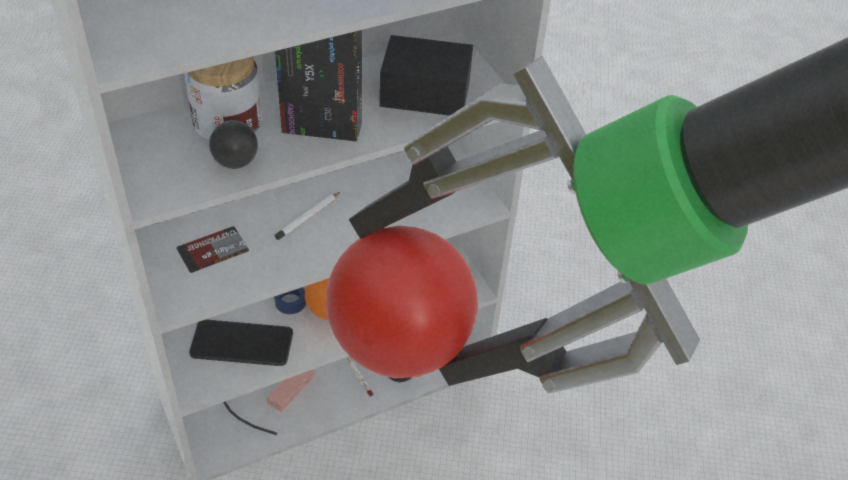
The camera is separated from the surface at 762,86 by 28.3 centimetres.
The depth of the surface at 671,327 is 33.0 centimetres.
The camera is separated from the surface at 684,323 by 33.8 centimetres.
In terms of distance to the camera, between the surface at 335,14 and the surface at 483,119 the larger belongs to the surface at 335,14.
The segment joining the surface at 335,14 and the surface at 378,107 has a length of 21.6 centimetres.
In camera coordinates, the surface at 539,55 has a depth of 119.8 centimetres.
